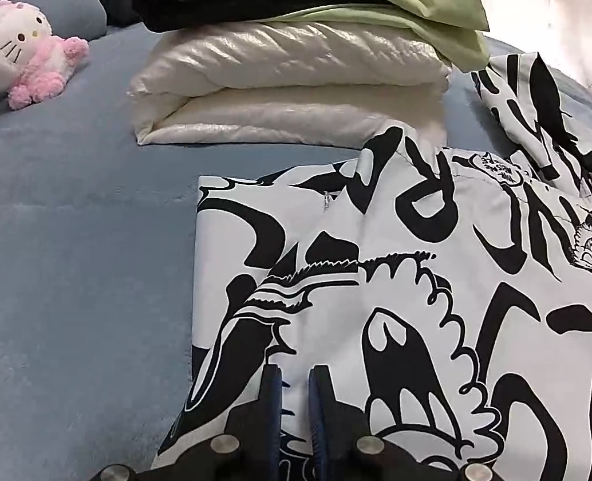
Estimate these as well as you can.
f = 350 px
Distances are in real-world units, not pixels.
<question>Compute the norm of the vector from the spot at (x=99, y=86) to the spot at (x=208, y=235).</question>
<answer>0.367 m</answer>
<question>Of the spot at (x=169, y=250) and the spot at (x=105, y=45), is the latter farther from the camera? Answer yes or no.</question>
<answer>yes</answer>
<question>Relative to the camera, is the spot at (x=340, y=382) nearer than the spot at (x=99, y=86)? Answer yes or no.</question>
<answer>yes</answer>
